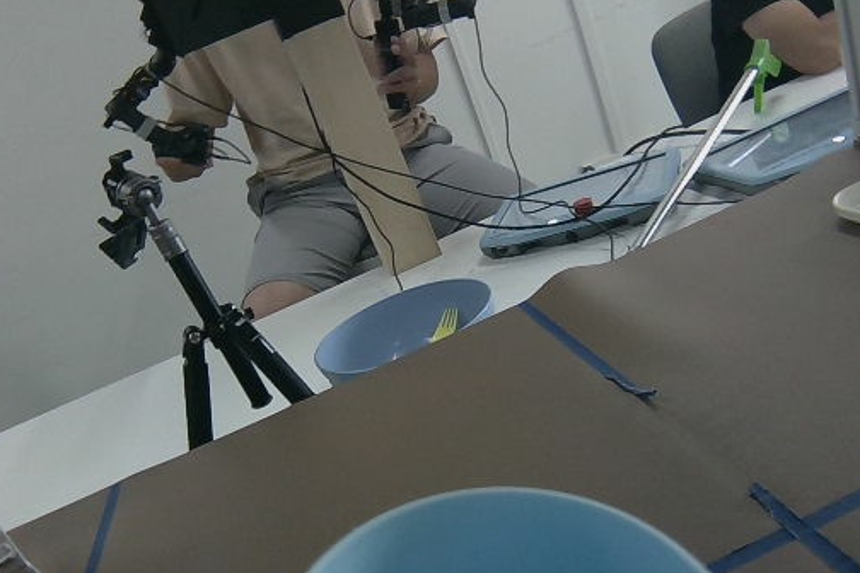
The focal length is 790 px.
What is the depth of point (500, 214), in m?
1.278
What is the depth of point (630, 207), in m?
1.076
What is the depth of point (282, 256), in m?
1.469
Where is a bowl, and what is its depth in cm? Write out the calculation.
Position in the image: (395, 328)
Endpoints: (316, 364), (484, 285)
Apparent size = √((484 − 316)² + (364 − 285)²) = 186 px
Actual size ≈ 19.5 cm
Distance from the camera = focal length × actual size / apparent size = 790 × 19.5 / 186 = 82.8 cm
